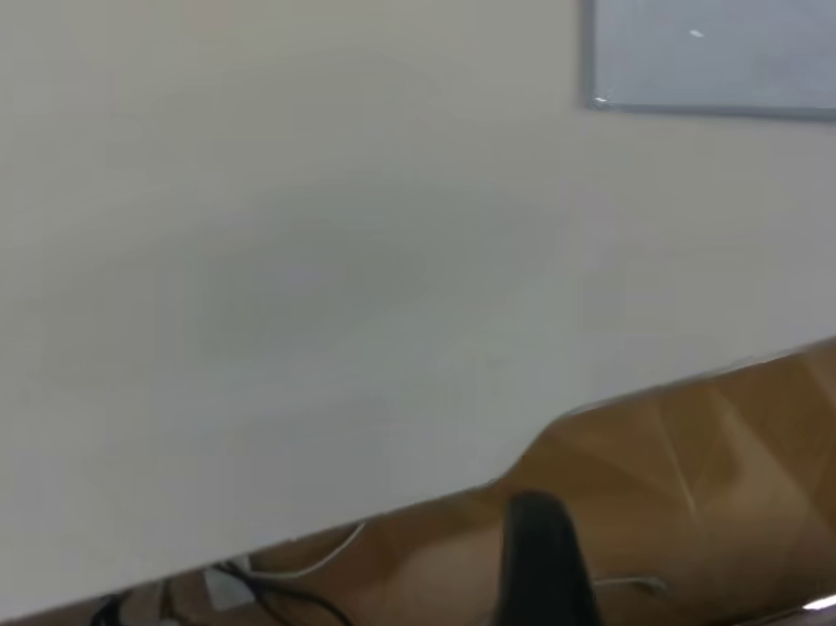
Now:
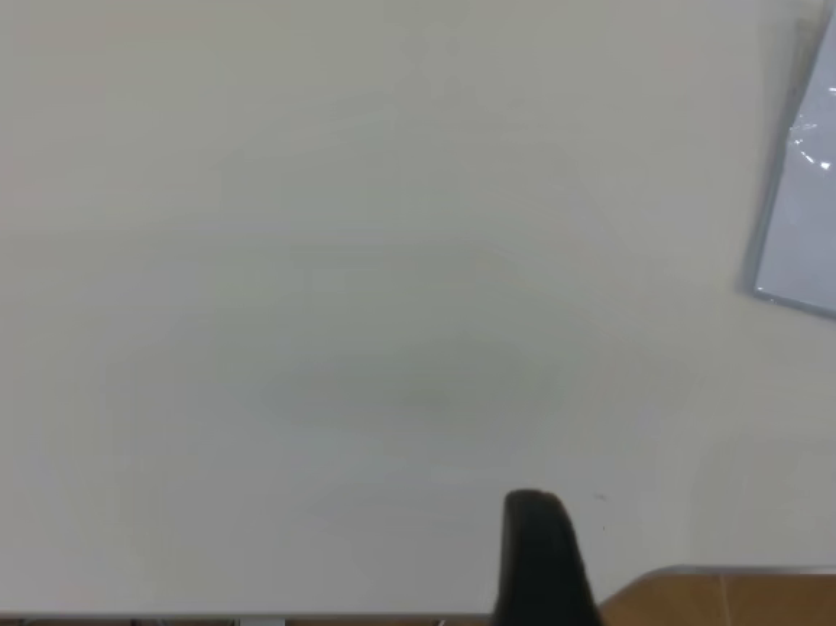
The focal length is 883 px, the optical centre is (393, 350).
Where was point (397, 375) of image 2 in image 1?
[251, 290]
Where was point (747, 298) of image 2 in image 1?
[586, 112]
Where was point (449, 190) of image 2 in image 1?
[252, 68]
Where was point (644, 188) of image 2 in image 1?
[459, 14]
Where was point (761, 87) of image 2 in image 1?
out of view
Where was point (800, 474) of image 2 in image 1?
[673, 283]
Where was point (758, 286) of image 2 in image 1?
[596, 98]
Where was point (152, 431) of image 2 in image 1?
[6, 421]
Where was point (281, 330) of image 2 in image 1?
[113, 274]
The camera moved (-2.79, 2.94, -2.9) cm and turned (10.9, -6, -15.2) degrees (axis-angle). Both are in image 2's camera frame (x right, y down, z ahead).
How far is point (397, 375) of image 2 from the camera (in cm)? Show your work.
Match in image 1: (251, 290)
Lens distortion: small
With the camera's turn undone = (251, 290) rotated by (-10.9, 6, 15.2) degrees = (342, 434)
Disparity in y = 434 - 375 = 59 px
Pixels from centre = 434 - 350 = 84 px
Depth = (focal length · move down - pixels from centre · move ahead) / disparity = (883 · 2.94 - 84 · (-2.9)) / 59 = (2596.02 - (-243.6)) / 59 = 2839.62 / 59 = 48.1 cm
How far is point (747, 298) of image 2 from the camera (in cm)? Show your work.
Match in image 1: (586, 112)
Lens distortion: small
With the camera's turn undone = (586, 112) rotated by (-10.9, 6, 15.2) degrees = (713, 350)
Disparity in y = 350 - 298 = 52 px
Pixels from centre = 350 - 350 = 0 px
Depth = (focal length · move down - pixels from centre · move ahead) / disparity = (883 · 2.94 - 0 · (-2.9)) / 52 = (2596.02 - 0) / 52 = 2596.02 / 52 = 49.9 cm
